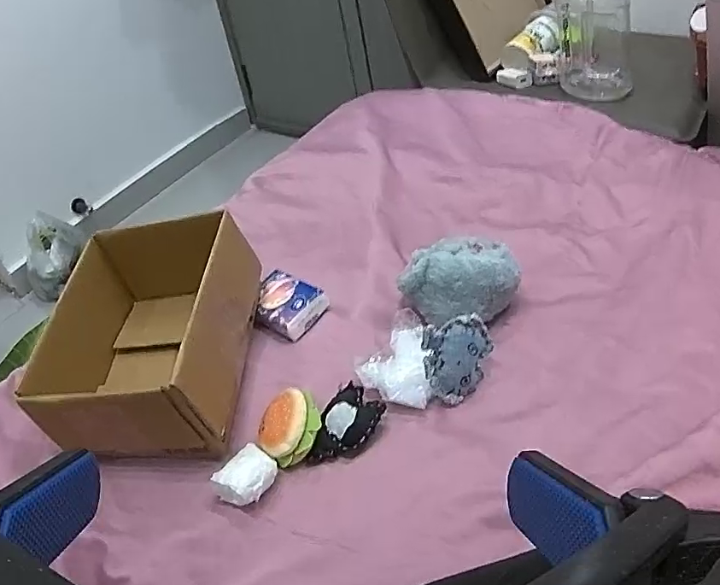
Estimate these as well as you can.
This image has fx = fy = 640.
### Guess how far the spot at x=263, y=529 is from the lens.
Roughly 16.9 in.

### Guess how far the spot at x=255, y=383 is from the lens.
Roughly 21.4 in.

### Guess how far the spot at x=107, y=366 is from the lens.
Roughly 22.7 in.

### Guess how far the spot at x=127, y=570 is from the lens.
Roughly 16.4 in.

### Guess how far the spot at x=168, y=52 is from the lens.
Roughly 65.3 in.

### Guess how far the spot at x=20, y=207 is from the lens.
Roughly 56.6 in.

